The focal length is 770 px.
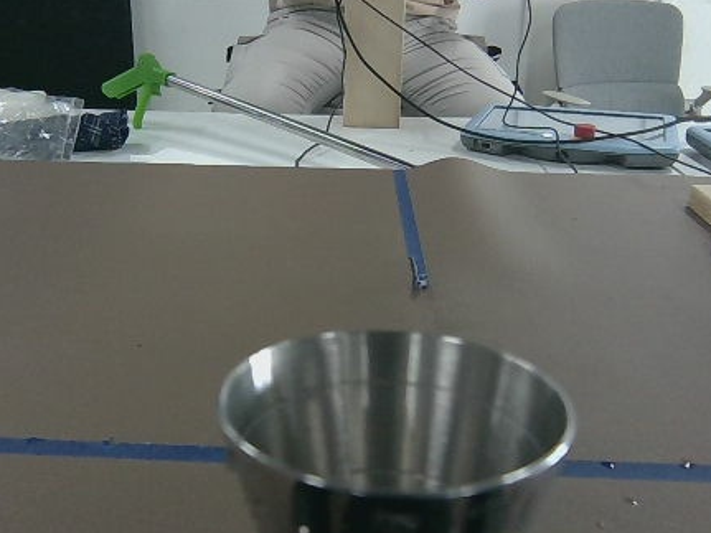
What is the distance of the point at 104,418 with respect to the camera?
0.320 meters

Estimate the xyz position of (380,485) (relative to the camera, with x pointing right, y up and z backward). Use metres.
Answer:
(0.008, -0.068, -0.242)

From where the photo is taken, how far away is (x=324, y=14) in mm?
1602

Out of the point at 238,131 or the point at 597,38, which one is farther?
the point at 597,38

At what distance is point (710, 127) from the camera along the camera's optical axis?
1.156 meters

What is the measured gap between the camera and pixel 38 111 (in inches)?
36.48

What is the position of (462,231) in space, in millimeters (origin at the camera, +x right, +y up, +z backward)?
(73, 24, -531)

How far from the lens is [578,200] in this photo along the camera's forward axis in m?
0.601

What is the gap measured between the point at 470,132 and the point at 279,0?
81.4cm

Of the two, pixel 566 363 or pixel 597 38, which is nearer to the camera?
pixel 566 363

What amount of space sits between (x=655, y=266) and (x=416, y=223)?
0.516 feet

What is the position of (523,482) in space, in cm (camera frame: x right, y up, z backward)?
(4.6, -5.9, -21.5)

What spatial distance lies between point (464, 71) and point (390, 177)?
2.944 ft

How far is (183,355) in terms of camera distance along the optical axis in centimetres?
36.8

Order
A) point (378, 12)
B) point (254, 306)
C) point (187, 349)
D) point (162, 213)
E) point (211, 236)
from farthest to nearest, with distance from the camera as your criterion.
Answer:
point (378, 12) → point (162, 213) → point (211, 236) → point (254, 306) → point (187, 349)

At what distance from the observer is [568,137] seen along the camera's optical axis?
1082 millimetres

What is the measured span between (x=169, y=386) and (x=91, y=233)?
0.210 metres

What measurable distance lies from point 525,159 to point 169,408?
34.00 inches

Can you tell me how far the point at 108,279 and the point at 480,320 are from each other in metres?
0.215

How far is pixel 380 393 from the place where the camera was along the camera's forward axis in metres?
0.256

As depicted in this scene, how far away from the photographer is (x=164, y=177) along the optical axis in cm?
63.1

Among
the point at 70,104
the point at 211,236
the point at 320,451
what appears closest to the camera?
the point at 320,451

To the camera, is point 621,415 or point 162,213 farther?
point 162,213
